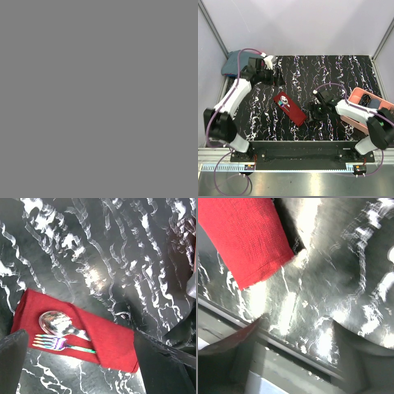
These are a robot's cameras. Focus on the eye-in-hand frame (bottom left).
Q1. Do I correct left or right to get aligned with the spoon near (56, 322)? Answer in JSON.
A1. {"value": "left"}

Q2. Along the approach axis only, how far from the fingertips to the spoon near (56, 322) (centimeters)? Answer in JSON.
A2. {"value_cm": 10.1}

